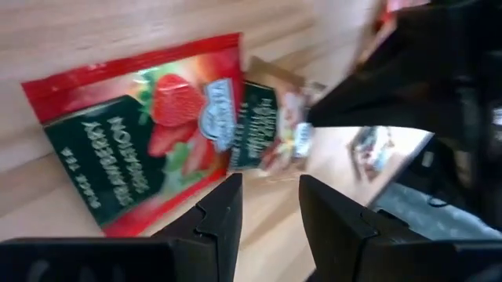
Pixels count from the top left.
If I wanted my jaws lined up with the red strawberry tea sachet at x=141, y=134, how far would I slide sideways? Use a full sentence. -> Measured sideways from the fingers, the position of the red strawberry tea sachet at x=141, y=134 is 2.0 inches to the left.
